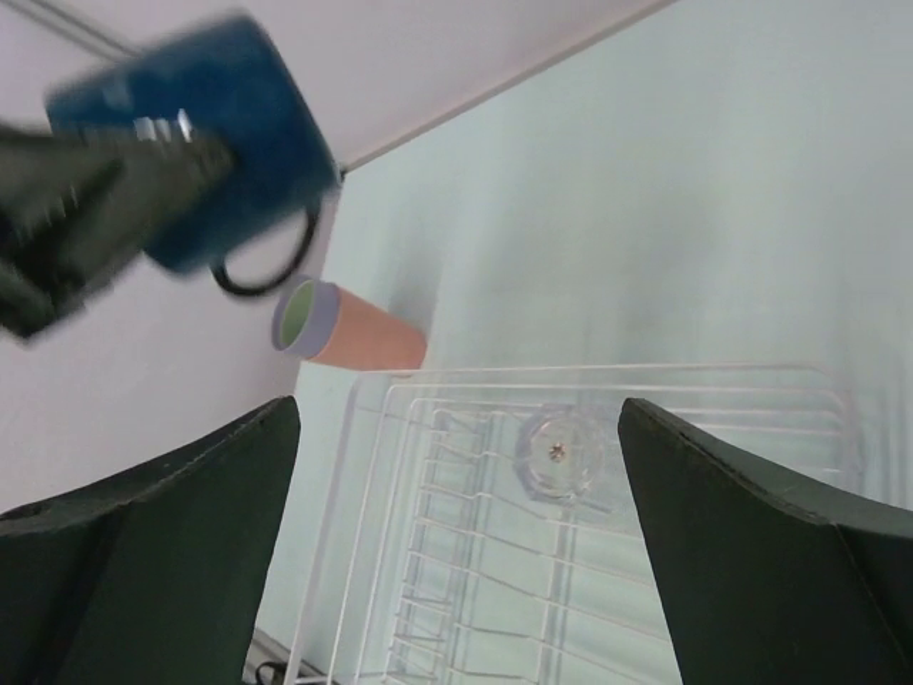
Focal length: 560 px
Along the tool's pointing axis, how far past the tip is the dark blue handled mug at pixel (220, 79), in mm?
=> 128 mm
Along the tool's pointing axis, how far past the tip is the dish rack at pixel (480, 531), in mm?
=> 111 mm
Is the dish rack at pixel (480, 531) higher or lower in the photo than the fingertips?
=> Lower
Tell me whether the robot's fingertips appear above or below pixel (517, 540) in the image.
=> Above
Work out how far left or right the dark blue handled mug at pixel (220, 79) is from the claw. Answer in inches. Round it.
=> Left: 4 in
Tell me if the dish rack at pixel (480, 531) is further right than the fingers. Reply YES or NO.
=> YES
